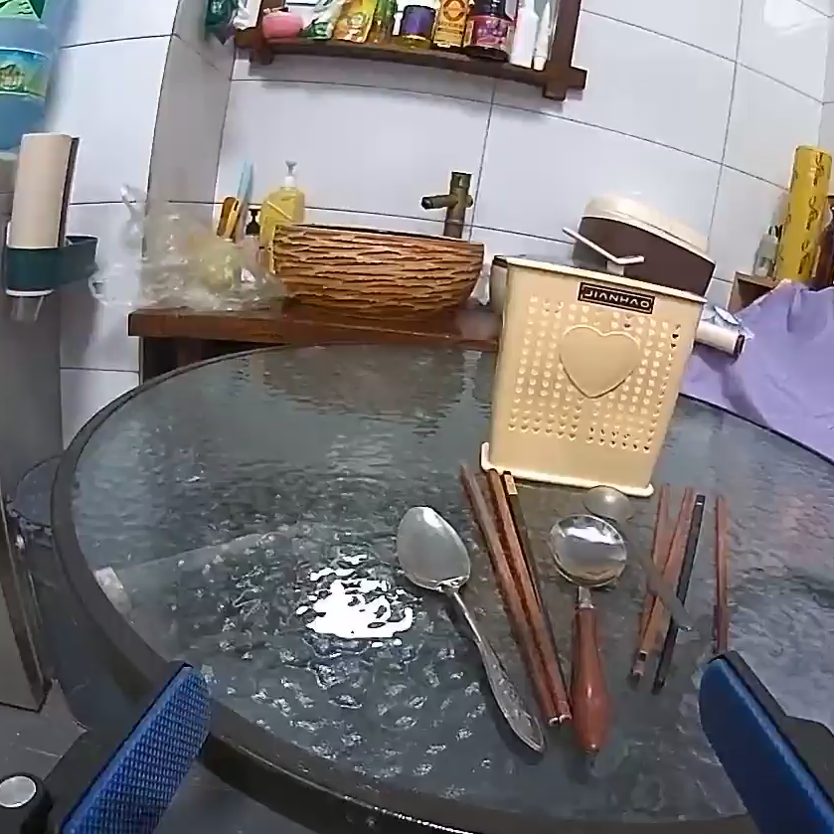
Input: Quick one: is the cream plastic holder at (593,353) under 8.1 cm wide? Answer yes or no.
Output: no
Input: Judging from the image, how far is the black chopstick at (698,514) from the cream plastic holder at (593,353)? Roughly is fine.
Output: 14 cm
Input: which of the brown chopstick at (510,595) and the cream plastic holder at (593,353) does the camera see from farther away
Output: the cream plastic holder
